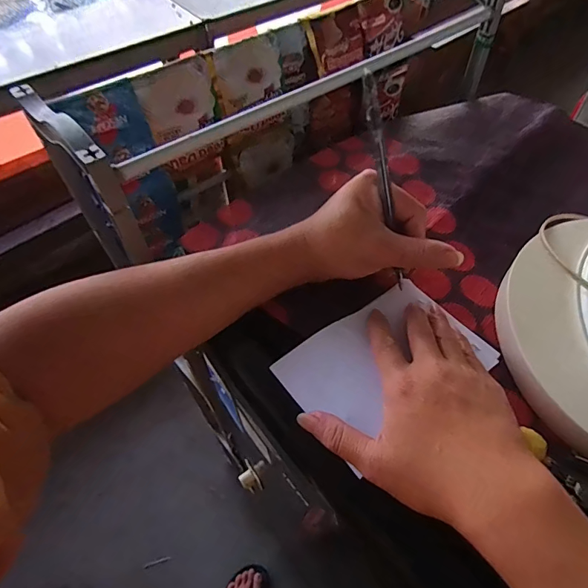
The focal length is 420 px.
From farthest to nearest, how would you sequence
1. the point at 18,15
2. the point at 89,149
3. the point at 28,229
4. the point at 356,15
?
1. the point at 18,15
2. the point at 28,229
3. the point at 356,15
4. the point at 89,149

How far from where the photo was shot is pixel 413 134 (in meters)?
0.52

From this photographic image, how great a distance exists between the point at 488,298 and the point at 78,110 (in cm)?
41.5

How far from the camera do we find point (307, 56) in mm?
535

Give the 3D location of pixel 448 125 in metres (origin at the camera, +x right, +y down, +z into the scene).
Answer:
(0.199, -0.213, 0.532)

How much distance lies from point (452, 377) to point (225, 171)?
44.7cm

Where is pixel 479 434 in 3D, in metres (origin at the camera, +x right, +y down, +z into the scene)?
(0.109, 0.083, 0.231)

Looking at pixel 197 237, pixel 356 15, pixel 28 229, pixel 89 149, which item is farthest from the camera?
pixel 28 229

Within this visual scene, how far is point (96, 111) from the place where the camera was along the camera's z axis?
1.426ft

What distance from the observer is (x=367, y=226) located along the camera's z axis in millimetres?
320

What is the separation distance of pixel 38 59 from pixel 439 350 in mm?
2337

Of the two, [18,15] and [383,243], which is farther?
[18,15]

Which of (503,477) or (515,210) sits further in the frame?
(515,210)

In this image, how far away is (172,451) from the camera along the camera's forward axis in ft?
5.09

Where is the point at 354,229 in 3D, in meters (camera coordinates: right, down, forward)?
(0.048, -0.048, 0.320)

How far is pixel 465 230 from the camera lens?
0.41m

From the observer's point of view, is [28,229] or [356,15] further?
[28,229]

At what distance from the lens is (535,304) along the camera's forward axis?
1.095 ft

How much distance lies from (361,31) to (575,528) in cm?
58.6

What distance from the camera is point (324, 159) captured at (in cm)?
49.5

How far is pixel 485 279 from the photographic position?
0.38m

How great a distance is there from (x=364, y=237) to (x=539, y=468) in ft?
0.63

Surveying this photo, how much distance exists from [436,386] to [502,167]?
330mm
